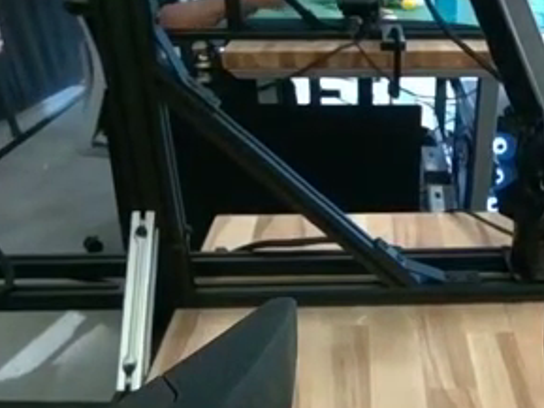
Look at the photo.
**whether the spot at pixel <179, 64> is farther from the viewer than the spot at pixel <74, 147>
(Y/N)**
N

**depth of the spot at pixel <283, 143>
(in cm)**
From the viewpoint of this photo, the spot at pixel <283, 143> is 147.7 centimetres away.

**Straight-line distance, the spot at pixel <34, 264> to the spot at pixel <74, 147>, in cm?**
The straight-line distance between the spot at pixel <34, 264> and the spot at pixel <74, 147> is 277.7 centimetres.

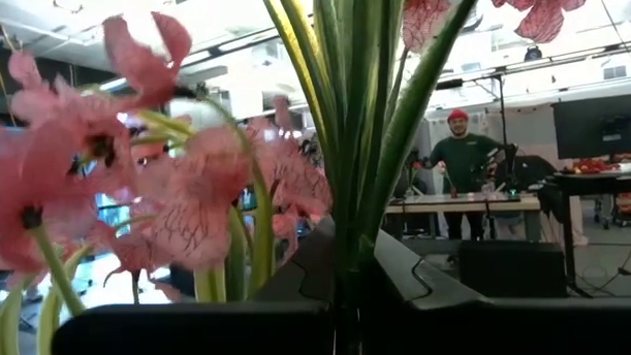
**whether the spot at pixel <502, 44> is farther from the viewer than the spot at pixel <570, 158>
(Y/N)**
Y

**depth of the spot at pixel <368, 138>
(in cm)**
From the viewpoint of this photo, the spot at pixel <368, 138> is 8.1 centimetres away.

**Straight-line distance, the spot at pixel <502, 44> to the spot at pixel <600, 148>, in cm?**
The straight-line distance between the spot at pixel <502, 44> and the spot at pixel <600, 148> is 196.5 centimetres.

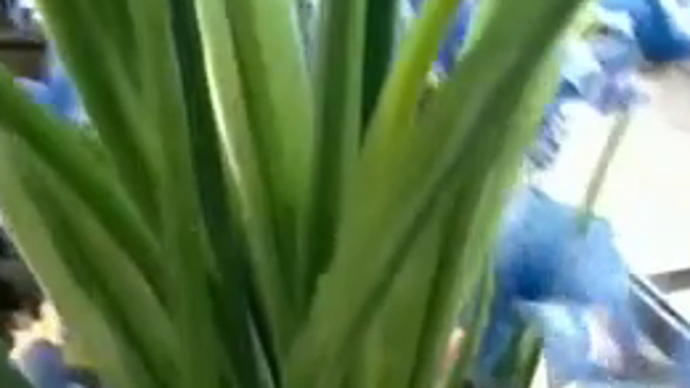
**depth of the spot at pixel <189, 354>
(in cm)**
From the viewpoint of this photo, the spot at pixel <189, 354> is 8.8 centimetres away.

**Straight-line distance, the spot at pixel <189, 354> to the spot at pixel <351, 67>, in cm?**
The straight-line distance between the spot at pixel <189, 354> and the spot at pixel <351, 67> is 3.3 centimetres.

